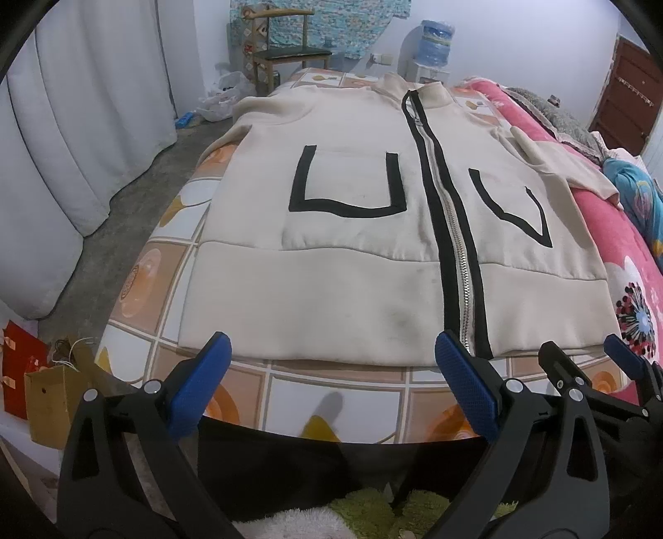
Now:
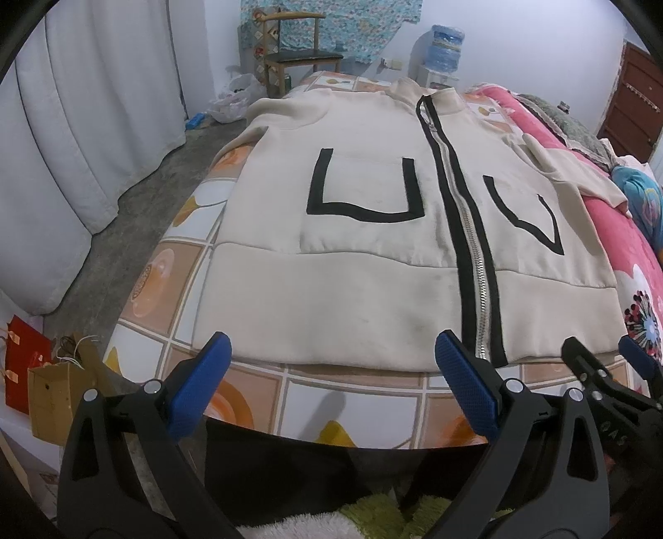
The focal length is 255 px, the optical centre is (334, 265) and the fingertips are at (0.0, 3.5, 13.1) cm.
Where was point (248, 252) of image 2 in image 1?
[232, 250]
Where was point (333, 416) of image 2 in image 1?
[317, 411]
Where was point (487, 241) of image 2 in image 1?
[471, 234]
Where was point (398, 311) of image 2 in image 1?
[381, 305]
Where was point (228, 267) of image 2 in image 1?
[214, 265]
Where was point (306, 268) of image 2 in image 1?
[289, 265]
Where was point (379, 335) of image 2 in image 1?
[364, 330]
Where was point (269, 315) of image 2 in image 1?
[252, 312]
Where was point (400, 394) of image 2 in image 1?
[383, 389]
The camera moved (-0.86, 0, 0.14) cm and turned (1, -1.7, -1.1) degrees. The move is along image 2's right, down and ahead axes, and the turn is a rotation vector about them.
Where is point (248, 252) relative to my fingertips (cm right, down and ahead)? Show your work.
Same point in image 1: (232, 250)
Lens distortion: small
Without the rotation = (232, 250) rotated by (-1, 1.7, 1.1) degrees = (241, 253)
Shift in x = 241 - 248 = -7 px, too small to triangulate
Depth ~ 21.4 cm
Right of the camera ~ -7.5 cm
Down from the camera ~ -1.1 cm
Offset = (right, down, depth) - fingertips = (-7.5, -1.1, 21.4) - (0.0, 3.5, 13.1) = (-7.5, -4.6, 8.3) cm
Between the fingers? no
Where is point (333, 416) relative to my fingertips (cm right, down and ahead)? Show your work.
Same point in image 1: (317, 411)
Lens distortion: too large to triangulate
Depth ~ 15.3 cm
Right of the camera ~ 0.0 cm
Down from the camera ~ 10.4 cm
Offset = (right, down, depth) - fingertips = (0.0, 10.4, 15.3) - (0.0, 3.5, 13.1) = (0.0, 6.9, 2.2) cm
Between the fingers? no
